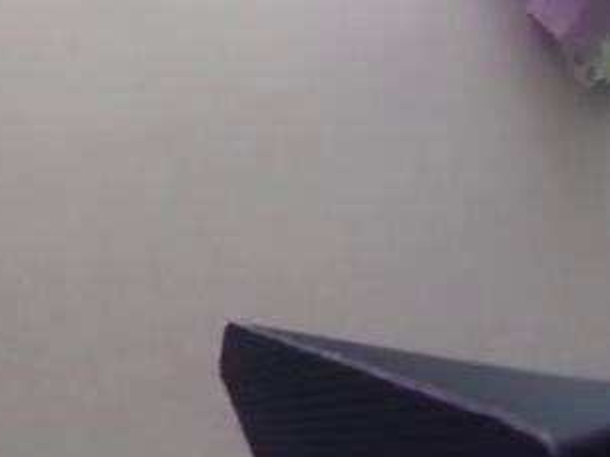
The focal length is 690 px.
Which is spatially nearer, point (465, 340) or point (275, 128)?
point (275, 128)

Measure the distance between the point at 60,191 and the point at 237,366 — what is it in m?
0.18

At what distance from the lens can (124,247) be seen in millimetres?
279

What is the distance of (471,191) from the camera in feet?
1.48

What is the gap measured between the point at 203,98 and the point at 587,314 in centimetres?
37.6

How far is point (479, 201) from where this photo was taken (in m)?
0.46

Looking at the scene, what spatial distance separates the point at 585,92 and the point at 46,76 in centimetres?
54.0

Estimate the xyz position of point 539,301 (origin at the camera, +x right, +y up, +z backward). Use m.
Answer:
(0.176, -0.053, -0.480)

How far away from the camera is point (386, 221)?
38.7 cm

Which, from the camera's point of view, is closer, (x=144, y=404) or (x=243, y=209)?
(x=144, y=404)

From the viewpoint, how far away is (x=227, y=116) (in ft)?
1.09

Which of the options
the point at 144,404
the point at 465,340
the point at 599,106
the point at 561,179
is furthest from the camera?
the point at 599,106

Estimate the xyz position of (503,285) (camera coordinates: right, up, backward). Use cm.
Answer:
(13.8, -3.9, -45.3)

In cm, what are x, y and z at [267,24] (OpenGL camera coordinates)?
(-1.7, 11.0, -36.8)

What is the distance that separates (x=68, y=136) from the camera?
27.4cm

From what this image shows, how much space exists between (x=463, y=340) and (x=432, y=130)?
13.1cm

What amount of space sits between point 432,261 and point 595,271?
0.764 feet

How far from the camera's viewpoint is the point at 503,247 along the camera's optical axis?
1.516 ft

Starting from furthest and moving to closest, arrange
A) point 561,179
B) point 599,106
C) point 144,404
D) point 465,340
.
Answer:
point 599,106 > point 561,179 > point 465,340 > point 144,404

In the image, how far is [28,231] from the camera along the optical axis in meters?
0.25

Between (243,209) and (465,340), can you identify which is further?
(465,340)

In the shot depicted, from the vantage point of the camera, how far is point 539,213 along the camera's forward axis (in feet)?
1.67

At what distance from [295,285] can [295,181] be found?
0.05 meters
